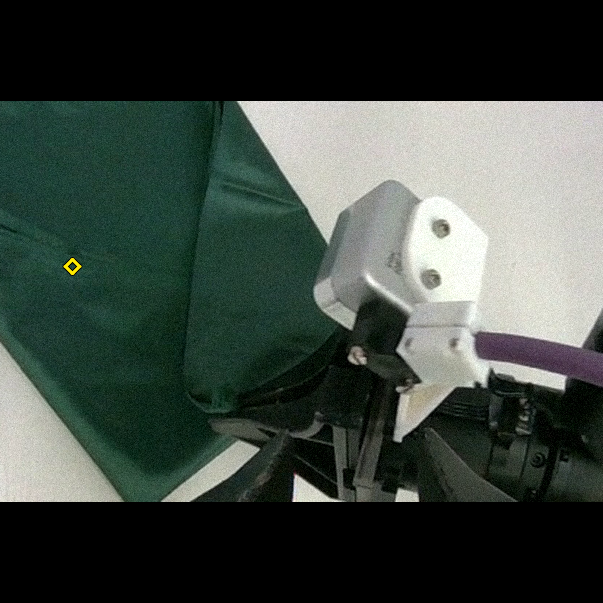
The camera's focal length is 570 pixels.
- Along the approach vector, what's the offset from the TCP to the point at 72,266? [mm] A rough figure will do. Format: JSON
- {"estimate_mm": 191}
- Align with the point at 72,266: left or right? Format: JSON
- {"estimate": "left"}
